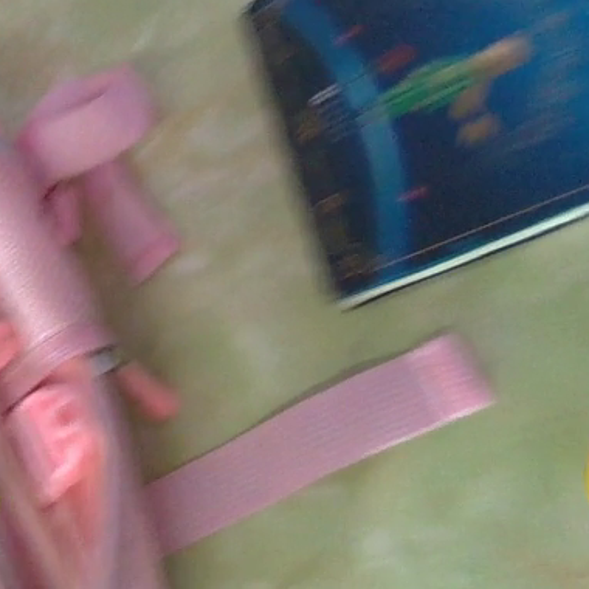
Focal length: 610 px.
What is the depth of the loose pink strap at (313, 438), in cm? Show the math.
Real span ≈ 2.5 cm
Edges: (297, 404), (329, 472)
Span in pixels = √((329 − 297)² + (472 − 404)²) = 75 px
Distance = focal length × real span ÷ span in pixels = 610 × 2.5 ÷ 75 = 20.3 cm
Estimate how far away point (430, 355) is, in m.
0.20
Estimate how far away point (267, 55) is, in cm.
25.3
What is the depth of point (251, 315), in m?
0.23
